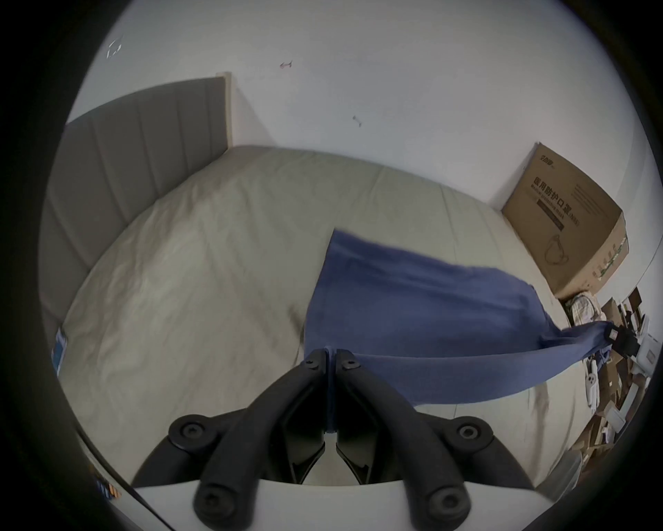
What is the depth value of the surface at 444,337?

308 mm

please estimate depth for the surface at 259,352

260 mm

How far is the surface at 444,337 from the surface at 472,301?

143 mm

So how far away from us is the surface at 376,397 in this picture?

64 mm

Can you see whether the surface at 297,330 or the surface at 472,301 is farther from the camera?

the surface at 472,301

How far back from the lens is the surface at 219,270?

345 mm

